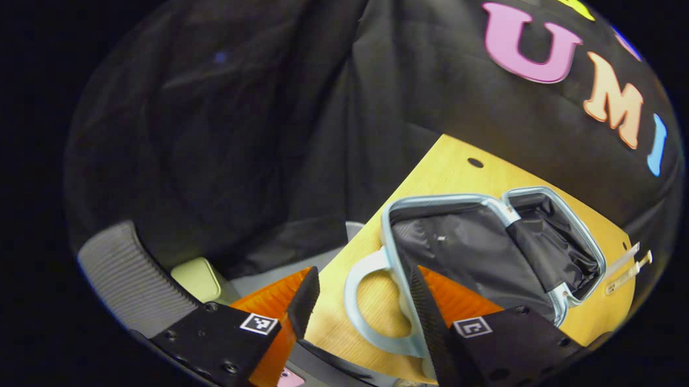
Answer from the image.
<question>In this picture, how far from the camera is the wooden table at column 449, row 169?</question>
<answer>49.5 centimeters</answer>
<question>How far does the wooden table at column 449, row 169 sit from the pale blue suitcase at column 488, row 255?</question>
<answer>32.5 centimeters</answer>
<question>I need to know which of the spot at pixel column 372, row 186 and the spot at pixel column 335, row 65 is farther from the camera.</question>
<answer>The spot at pixel column 372, row 186</answer>
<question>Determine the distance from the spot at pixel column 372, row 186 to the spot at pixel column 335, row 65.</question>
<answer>62.6 centimeters</answer>
